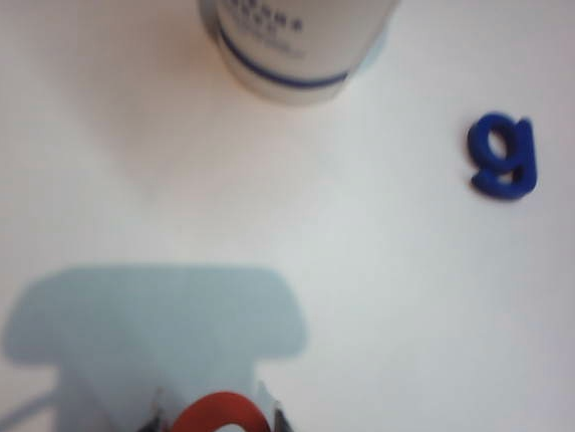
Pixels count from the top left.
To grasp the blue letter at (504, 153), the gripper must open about 2.2 cm.
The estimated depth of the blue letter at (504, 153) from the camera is 16.7 cm.
